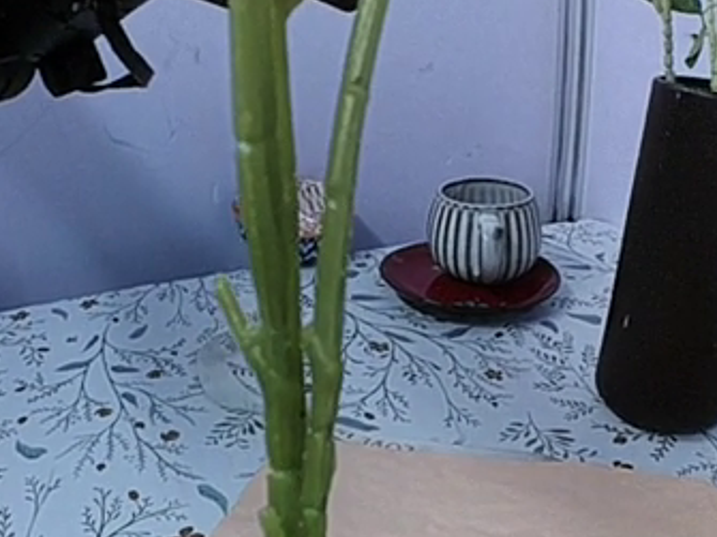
Suppose the black vase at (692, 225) stays put and the striped cup is blown toward it. Would the striped cup drift to the right in the photo?
Answer:
Yes
Stretching a string straight from the camera to each, which of the black vase or the striped cup needs less string?
Answer:
The black vase
Reading the objects left to right like words in a sentence, does the striped cup come after or before the black vase?
Answer:
Before
A list sorted from nearest to farthest from the camera puts the black vase before the striped cup. Is that order correct or wrong?
Answer:
Correct
